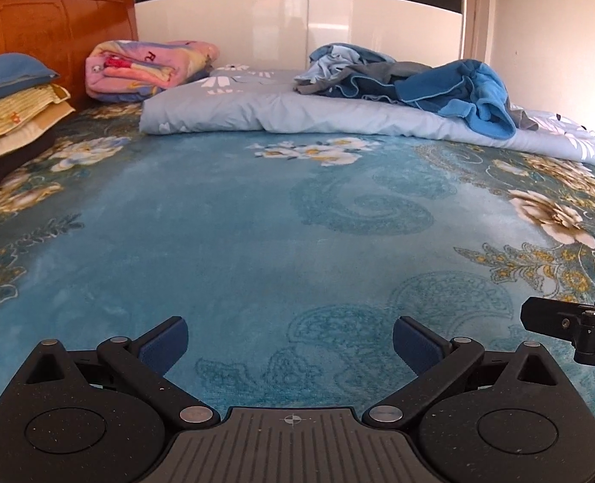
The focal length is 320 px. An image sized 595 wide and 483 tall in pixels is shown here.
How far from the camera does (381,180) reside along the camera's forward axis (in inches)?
16.51

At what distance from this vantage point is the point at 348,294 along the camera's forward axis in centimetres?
23.5

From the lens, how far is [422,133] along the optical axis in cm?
60.0

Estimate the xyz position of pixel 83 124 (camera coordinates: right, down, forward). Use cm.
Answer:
(-63.6, -35.3, 75.4)

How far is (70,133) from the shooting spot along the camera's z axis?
27.11 inches

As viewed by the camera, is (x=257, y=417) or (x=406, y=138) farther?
(x=406, y=138)

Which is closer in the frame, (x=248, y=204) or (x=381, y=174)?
(x=248, y=204)

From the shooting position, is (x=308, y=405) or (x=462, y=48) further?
(x=462, y=48)

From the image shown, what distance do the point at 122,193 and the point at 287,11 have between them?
1747 mm

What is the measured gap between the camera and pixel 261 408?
63 millimetres

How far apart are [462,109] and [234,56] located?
1.568m

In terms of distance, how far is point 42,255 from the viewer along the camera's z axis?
25.6 cm

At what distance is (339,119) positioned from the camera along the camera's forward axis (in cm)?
58.5

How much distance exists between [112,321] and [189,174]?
28.0 cm

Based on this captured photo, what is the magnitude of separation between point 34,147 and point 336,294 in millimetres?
753

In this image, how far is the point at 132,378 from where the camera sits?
2.75 inches

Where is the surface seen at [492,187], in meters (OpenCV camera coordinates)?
(0.299, -0.084, 0.422)

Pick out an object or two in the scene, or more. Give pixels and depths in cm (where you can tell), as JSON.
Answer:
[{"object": "orange wooden headboard", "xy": [39, 27]}, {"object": "pale floral quilt", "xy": [296, 113], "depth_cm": 57.6}, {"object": "teal floral bedspread", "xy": [219, 228], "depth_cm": 30.8}, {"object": "folded pink patterned blanket", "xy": [146, 66], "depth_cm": 95.1}]
